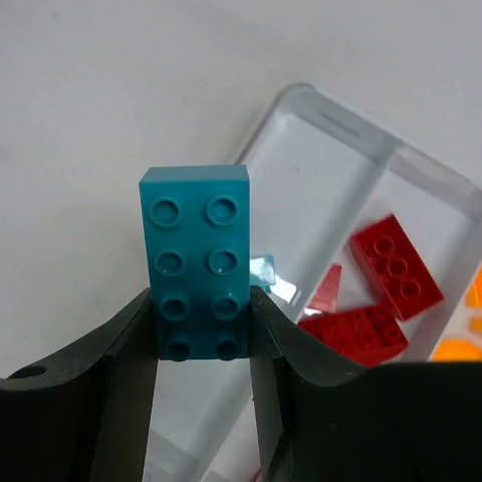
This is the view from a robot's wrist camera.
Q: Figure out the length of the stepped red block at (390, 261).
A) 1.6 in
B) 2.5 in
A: B
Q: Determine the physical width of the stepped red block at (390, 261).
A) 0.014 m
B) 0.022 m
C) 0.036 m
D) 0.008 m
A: C
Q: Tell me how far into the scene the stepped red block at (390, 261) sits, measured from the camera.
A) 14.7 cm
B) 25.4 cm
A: B
